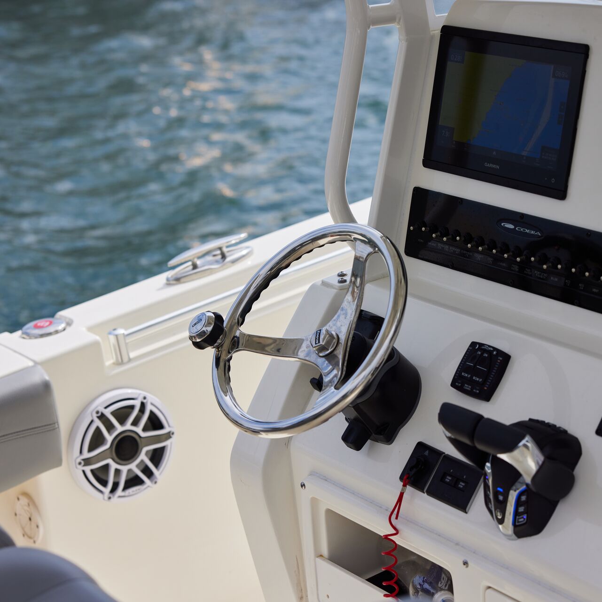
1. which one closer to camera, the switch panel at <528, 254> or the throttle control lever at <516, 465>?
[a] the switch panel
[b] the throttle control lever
b
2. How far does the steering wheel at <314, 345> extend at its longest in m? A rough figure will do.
0.3 m.
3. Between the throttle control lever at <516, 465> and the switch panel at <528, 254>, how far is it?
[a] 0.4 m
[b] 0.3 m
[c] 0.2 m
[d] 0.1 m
a
